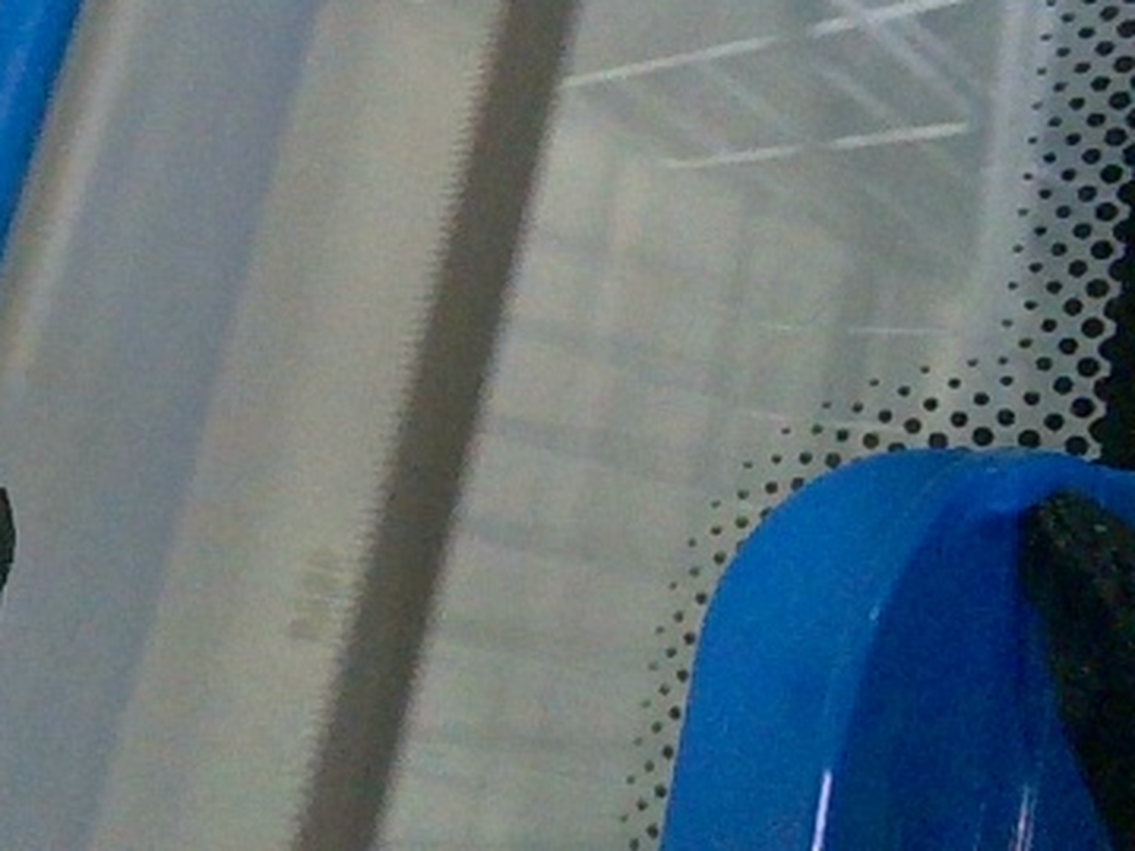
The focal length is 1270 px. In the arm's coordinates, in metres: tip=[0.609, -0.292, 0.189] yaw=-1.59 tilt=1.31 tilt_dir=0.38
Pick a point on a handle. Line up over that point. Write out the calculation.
Handle: at (902, 751)
Going straight down, the gripper lands at: (817, 616)
Offset right in the picture ≈ 0.018 m
Offset up in the picture ≈ -0.018 m
Picture right, in the arm's axes = (cos(yaw), sin(yaw)) = (cos(-1.59), sin(-1.59)) = (-0.019, -1.000)
Picture up, in the arm's axes = (-sin(yaw), cos(yaw)) = (1.000, -0.019)
Move = offset right × picture right + offset up × picture up = 0.018 × (-0.019, -1.000) + (-0.018) × (1.000, -0.019) = (-0.018, -0.018) m
Goal = tip + move = (0.609, -0.292) + (-0.018, -0.018) = (0.591, -0.310) m
Distance to move = √((-0.018)² + (-0.018)²) = 0.025 m
Lined up before moving (within 0.02 m)? 0.025 ≥ 0.02, so no
